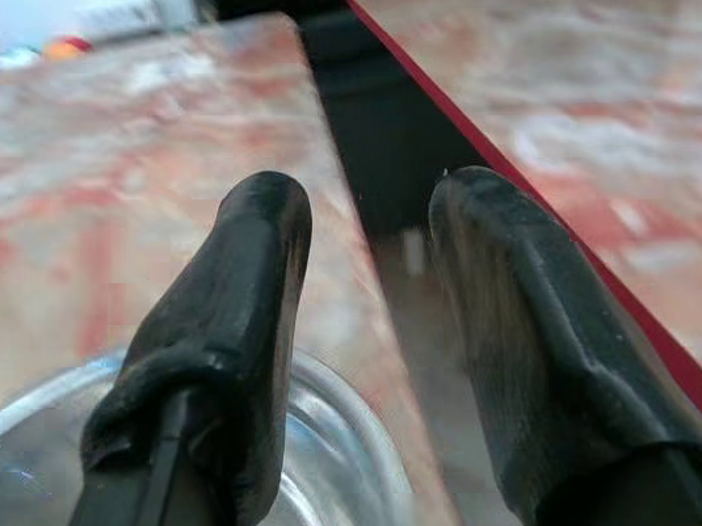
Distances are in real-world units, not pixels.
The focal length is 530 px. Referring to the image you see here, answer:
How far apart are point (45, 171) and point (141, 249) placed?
7.42 inches

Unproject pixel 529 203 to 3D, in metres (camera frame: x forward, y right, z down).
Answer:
(0.077, 0.026, -0.009)

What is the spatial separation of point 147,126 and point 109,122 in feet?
0.178

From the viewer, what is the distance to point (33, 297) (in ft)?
0.944

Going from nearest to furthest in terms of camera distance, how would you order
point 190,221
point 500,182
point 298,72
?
1. point 500,182
2. point 190,221
3. point 298,72

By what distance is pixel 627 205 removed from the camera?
9.77 inches

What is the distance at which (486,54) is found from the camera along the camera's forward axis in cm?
44.9

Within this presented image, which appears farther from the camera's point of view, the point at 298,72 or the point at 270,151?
the point at 298,72

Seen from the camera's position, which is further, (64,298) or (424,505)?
(64,298)

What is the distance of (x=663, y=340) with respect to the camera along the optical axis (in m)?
0.189

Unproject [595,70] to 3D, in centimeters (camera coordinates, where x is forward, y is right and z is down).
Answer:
(38.2, 17.9, -14.1)

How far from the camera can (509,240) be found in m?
0.069

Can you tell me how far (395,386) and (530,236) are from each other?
0.139m

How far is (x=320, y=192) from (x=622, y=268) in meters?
0.174

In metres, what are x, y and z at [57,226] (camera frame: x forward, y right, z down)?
(0.348, -0.192, -0.024)

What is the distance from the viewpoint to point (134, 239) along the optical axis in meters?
0.318

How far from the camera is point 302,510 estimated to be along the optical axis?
15.4cm

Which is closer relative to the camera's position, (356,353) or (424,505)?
(424,505)

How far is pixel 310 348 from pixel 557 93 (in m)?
0.258

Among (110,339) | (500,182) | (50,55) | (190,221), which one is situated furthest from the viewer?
(50,55)

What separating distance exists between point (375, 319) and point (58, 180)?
1.023 feet

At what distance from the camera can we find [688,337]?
0.182 meters

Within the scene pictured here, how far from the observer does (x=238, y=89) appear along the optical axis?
51.4 centimetres
